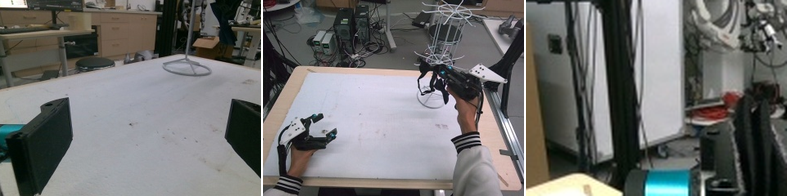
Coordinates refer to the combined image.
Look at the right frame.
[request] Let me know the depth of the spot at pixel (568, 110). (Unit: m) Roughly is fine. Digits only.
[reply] 2.5
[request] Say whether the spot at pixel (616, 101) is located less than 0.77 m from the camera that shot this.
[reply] no
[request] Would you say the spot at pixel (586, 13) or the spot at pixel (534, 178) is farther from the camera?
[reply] spot at pixel (534, 178)
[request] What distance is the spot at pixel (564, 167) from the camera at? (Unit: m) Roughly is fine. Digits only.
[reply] 2.5
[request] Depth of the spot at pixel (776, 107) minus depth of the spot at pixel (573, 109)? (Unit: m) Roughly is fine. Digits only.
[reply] 0.9
